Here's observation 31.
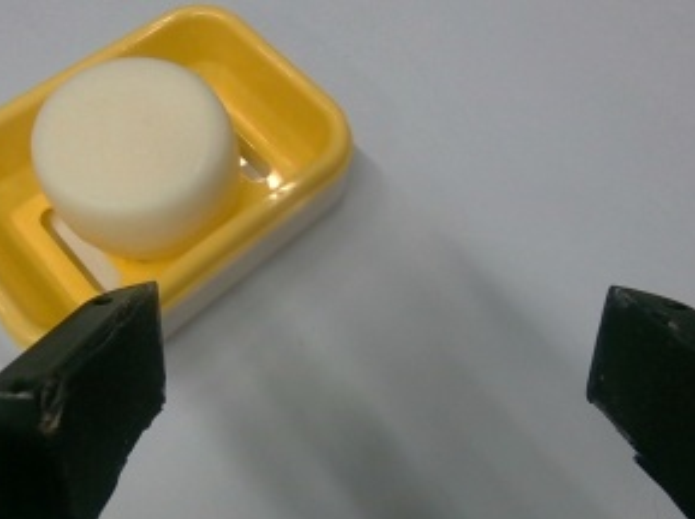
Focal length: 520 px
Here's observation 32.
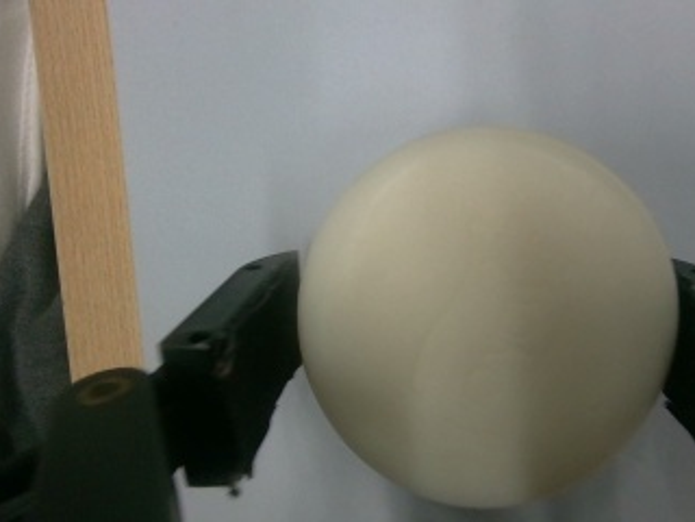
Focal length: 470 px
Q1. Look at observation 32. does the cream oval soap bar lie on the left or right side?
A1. Right

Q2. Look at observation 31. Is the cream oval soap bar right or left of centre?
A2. Left

